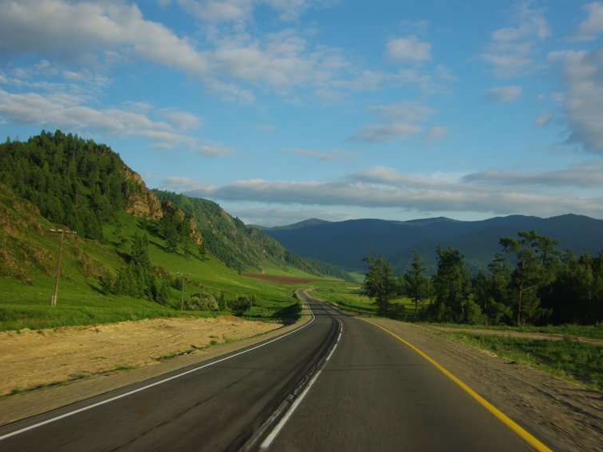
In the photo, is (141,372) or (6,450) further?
(141,372)

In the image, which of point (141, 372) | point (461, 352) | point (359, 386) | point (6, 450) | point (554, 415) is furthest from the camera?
point (461, 352)

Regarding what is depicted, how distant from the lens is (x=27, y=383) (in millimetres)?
13116

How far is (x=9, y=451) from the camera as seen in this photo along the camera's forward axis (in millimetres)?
6186

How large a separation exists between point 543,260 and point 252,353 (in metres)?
75.8

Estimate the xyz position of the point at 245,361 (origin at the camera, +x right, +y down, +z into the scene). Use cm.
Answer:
(-225, 551, 1659)

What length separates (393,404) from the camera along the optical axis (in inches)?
373

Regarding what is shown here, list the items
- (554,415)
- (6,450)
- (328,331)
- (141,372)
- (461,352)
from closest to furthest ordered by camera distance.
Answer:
(6,450), (554,415), (141,372), (461,352), (328,331)

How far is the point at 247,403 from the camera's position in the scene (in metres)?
9.51

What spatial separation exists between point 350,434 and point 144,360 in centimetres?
1417

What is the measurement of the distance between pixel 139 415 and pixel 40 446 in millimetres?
2132

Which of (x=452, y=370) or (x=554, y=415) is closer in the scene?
(x=554, y=415)

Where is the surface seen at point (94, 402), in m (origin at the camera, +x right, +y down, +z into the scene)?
(-4.81, 4.11, 9.54)

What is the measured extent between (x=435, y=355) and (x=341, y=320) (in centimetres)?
4044

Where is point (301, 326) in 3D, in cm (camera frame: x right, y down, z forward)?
(0, 1152, 4672)

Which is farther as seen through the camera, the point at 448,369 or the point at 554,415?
the point at 448,369

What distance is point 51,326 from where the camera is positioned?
29.5 m

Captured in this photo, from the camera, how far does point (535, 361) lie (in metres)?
22.4

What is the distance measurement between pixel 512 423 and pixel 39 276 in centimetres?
7510

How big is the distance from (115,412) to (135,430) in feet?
4.85

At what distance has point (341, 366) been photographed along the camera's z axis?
1548 cm

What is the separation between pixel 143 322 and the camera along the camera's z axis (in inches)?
1682

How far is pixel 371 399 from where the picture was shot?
9985mm
